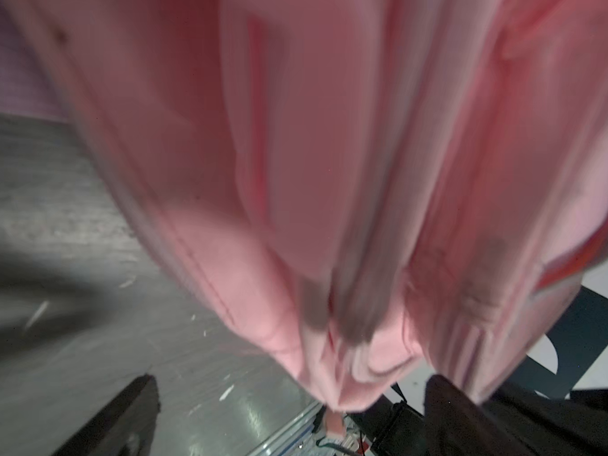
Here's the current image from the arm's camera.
> What's the straight distance from the spot at [327, 414] over to the spot at [120, 402] (m)?
Roughly 0.434 m.
> What's the distance to the spot at [500, 447] from the camera position (m)?
Roughly 0.069 m.
> Say the depth of the spot at [120, 402]. Measure in m.
Roughly 0.076 m.
> Which is farther away in this picture, the spot at [327, 414] or the spot at [551, 451]?
The spot at [327, 414].
